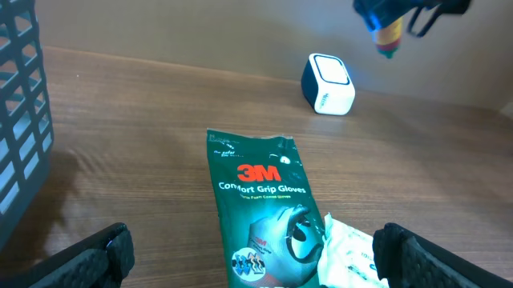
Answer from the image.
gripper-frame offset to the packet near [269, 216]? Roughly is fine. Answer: right: 15 mm, down: 125 mm, forward: 152 mm
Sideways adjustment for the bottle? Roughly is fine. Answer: right: 206 mm
